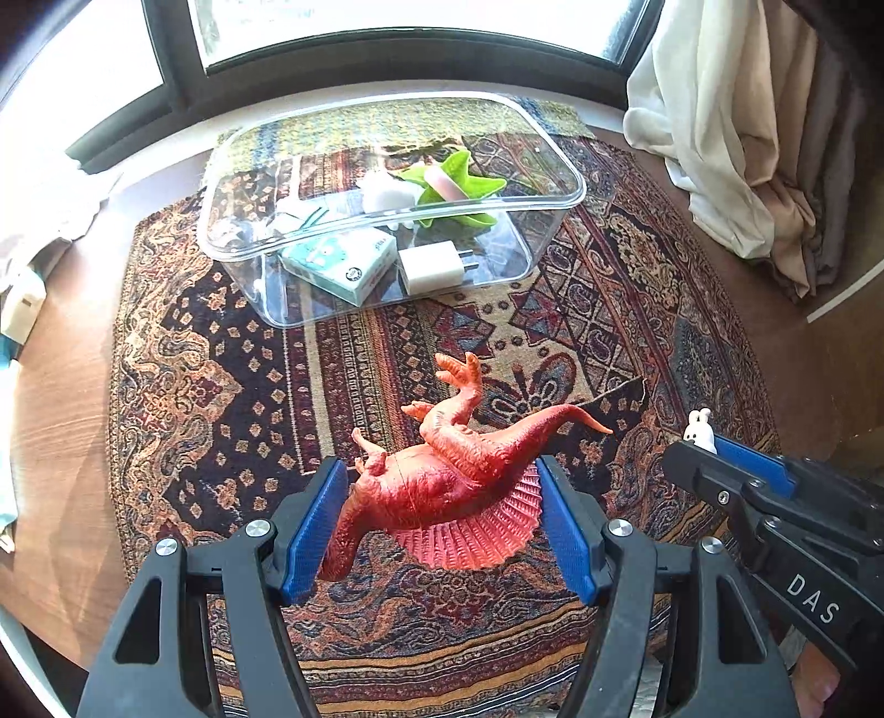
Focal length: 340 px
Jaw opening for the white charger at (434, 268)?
Approximately 4.5 centimeters
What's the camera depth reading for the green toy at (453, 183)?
Approximately 23.9 centimeters
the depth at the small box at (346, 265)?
Approximately 21.9 centimeters
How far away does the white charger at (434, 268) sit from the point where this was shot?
Approximately 23.5 centimeters
